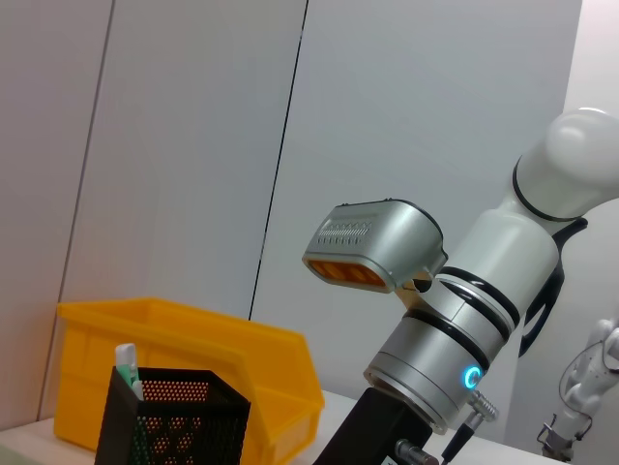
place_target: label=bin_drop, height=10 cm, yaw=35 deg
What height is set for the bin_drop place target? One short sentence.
The height for bin_drop is 10 cm.
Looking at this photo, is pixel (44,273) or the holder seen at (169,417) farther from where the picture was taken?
pixel (44,273)
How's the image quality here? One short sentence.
It's evenly lit but a bit soft and grainy.
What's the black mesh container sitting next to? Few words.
A yellow plastic bin
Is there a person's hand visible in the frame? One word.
No
